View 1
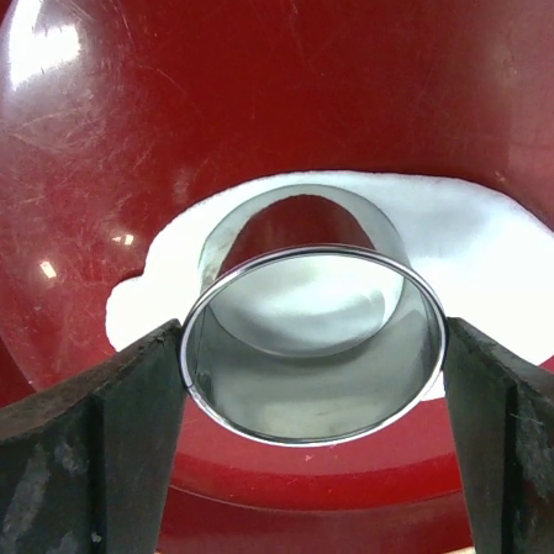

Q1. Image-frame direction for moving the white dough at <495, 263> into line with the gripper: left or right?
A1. Left

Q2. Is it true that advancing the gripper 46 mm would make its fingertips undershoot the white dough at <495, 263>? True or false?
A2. False

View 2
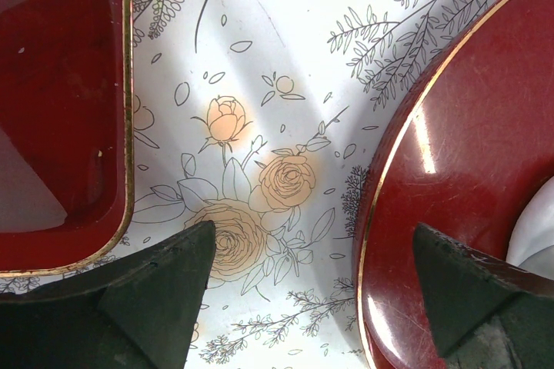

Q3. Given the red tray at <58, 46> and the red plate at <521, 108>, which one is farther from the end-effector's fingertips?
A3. The red plate

